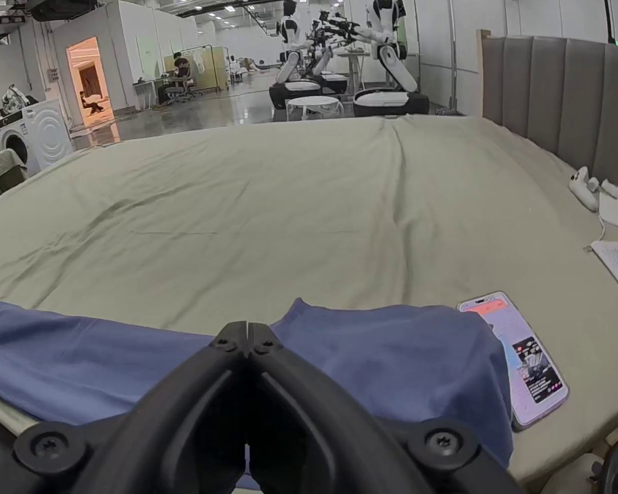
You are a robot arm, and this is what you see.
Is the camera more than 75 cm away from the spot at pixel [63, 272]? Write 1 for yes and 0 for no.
0

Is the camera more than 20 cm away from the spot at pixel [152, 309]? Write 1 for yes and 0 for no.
1

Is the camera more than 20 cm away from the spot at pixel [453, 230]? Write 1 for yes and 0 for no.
1

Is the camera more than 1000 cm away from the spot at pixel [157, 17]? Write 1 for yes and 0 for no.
0

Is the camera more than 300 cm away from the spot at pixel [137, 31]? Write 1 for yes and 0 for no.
1

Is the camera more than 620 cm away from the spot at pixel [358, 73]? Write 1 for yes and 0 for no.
0

